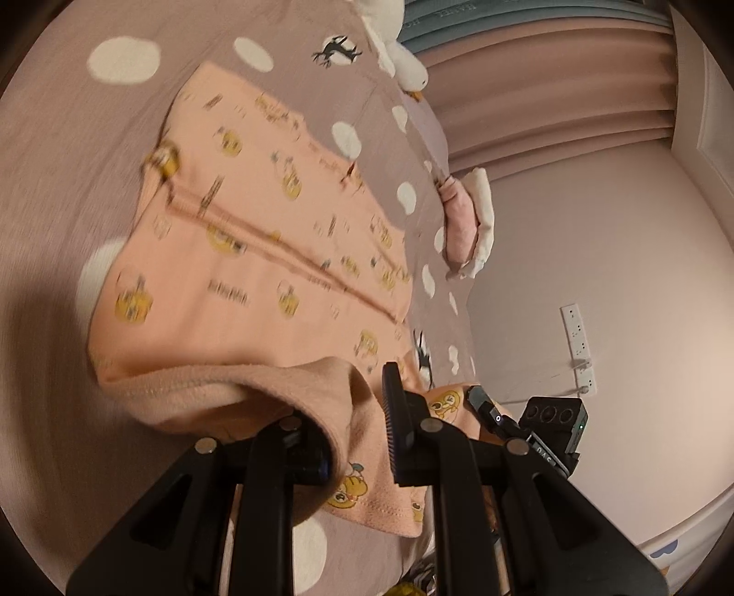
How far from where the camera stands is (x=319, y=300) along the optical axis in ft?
0.787

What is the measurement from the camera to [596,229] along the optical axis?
42.21 inches

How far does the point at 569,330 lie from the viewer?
1.005m

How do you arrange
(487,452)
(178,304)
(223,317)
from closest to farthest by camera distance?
(487,452)
(178,304)
(223,317)

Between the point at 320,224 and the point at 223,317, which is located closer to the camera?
the point at 223,317

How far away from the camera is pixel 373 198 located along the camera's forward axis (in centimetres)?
39.8

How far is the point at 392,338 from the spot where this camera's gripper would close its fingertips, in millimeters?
217

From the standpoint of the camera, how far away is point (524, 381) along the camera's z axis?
103.3 cm

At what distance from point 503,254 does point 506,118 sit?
2.424ft

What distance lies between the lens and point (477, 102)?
1.047 meters

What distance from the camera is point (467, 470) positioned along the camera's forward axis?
0.060 m

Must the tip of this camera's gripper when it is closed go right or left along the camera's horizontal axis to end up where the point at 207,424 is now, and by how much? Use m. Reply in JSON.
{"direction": "left", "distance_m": 0.069}

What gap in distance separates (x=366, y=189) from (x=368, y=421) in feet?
1.106

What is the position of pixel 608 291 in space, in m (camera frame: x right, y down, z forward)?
(1.117, -0.040, 0.953)

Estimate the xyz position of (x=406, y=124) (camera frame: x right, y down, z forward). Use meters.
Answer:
(0.084, -0.384, 0.525)

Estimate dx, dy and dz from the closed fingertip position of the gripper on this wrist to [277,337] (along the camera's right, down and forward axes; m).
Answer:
(-0.062, -0.010, 0.054)

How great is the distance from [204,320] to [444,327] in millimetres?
523

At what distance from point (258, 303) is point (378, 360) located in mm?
164

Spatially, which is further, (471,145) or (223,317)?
(471,145)

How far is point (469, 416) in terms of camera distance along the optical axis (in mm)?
225

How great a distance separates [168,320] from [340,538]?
201 mm

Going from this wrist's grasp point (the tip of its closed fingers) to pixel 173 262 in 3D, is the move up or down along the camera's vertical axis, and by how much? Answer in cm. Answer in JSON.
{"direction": "up", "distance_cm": 5.5}

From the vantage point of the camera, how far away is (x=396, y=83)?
495mm

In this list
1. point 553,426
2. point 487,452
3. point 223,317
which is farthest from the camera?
point 553,426

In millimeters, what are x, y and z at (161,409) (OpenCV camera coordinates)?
(-83, 44, 84)

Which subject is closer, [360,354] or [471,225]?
[360,354]

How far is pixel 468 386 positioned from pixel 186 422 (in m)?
0.213
